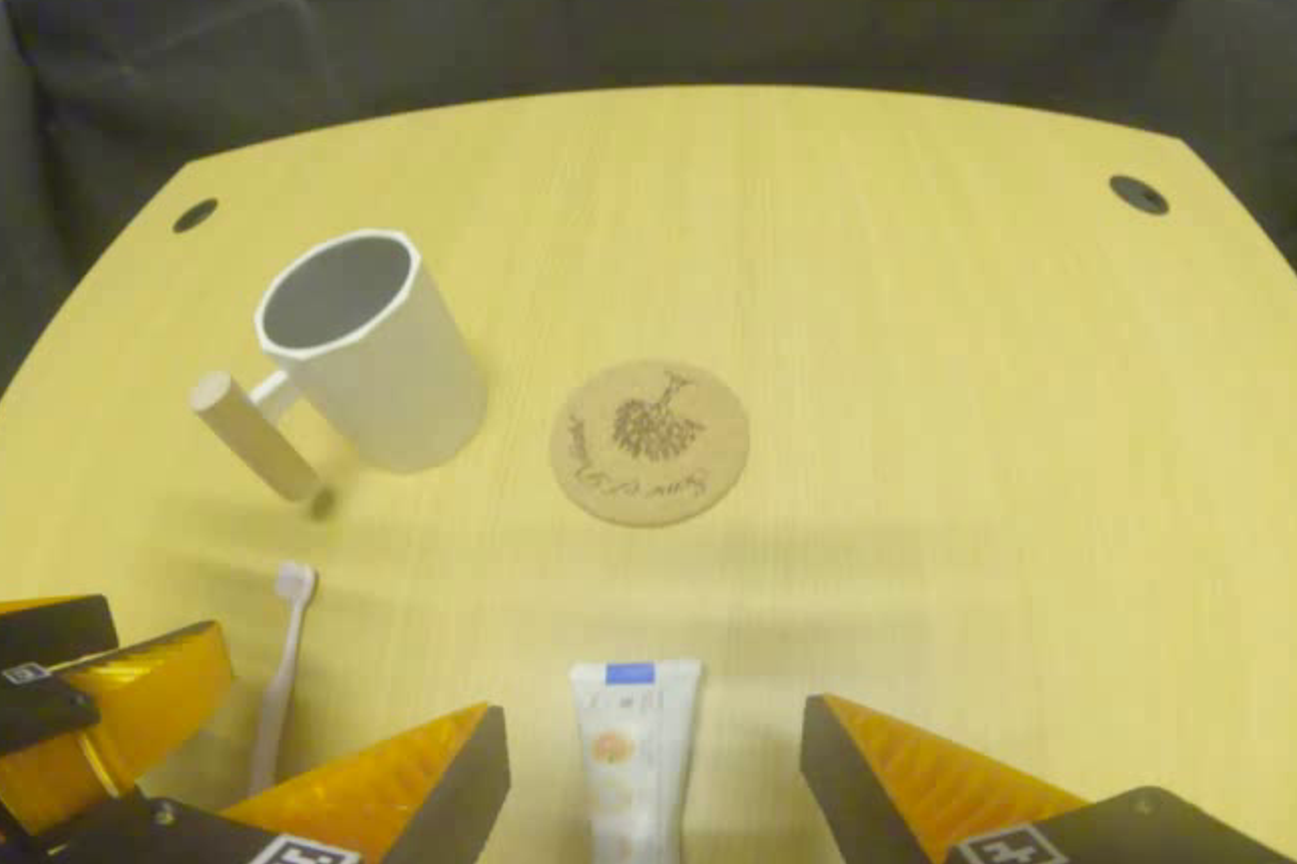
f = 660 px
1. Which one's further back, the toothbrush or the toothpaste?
toothbrush
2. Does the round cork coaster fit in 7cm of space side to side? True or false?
False.
